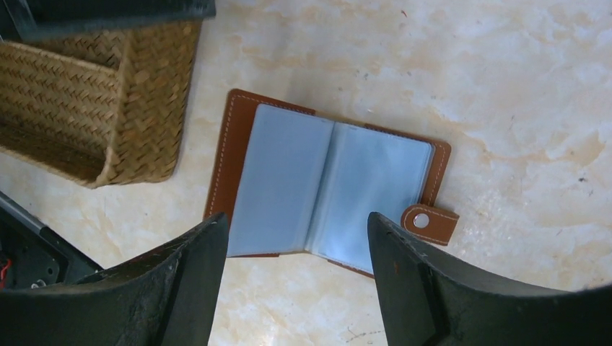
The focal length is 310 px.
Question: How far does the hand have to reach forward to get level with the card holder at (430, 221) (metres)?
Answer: 0.021 metres.

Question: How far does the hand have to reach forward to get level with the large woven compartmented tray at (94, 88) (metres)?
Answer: 0.152 metres.

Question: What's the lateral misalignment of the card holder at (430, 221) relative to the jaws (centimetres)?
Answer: Right: 8.0 centimetres.

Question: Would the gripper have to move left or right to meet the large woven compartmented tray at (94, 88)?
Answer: Left.

